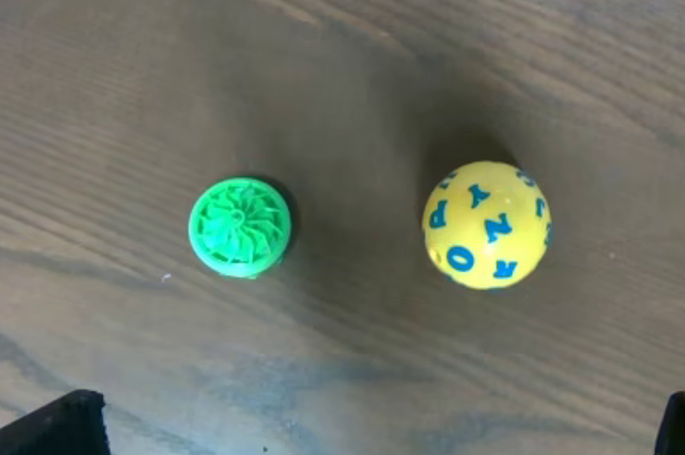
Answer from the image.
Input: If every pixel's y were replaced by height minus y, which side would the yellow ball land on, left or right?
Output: right
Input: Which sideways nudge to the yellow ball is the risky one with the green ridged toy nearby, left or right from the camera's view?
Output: left
